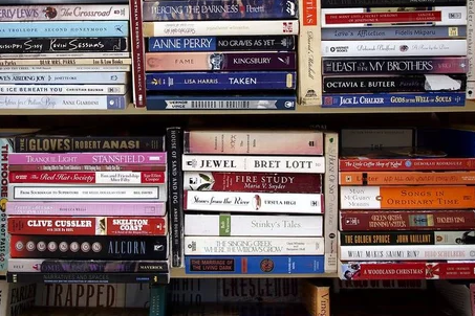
physical length of the book spine at [88, 209] (cm) ... 21.4
the red book spine at [85, 225] maximum length (cm) ... 21.4
camera depth of the book spine at [88, 209] (cm) ... 103.9
the stack of books at [86, 209] width (cm) ... 21.5
the book spine at [88, 209] distance from the blue book spine at [221, 9] (cm) ... 32.3
